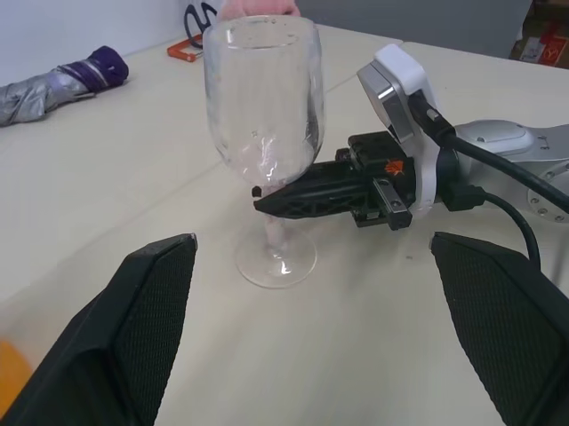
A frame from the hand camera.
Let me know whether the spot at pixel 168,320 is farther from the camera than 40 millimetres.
Yes.
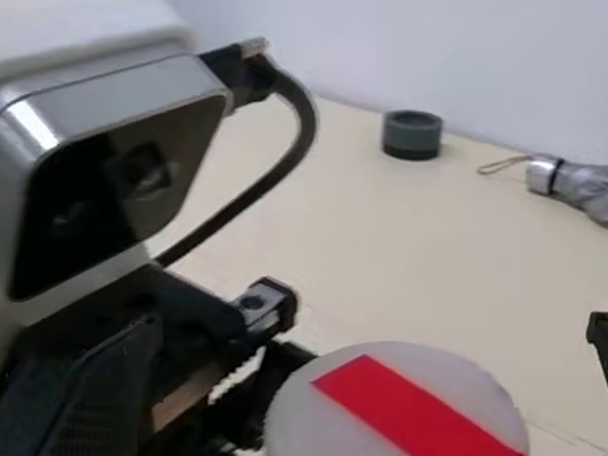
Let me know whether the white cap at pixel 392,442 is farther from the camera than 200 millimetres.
No.
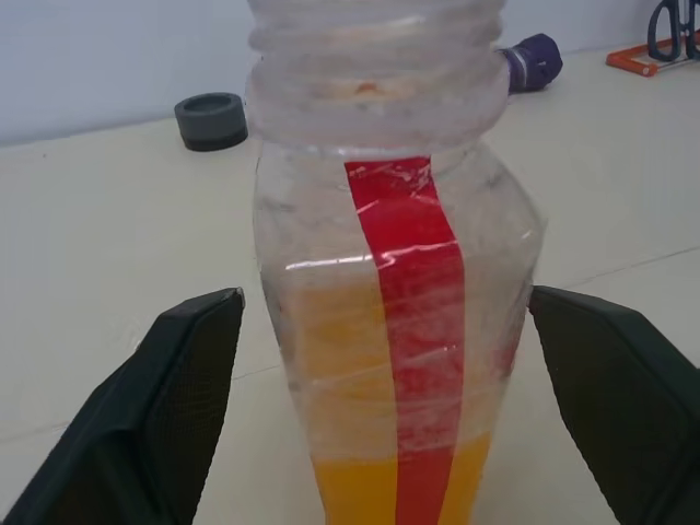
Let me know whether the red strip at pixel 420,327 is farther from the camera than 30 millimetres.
Yes.
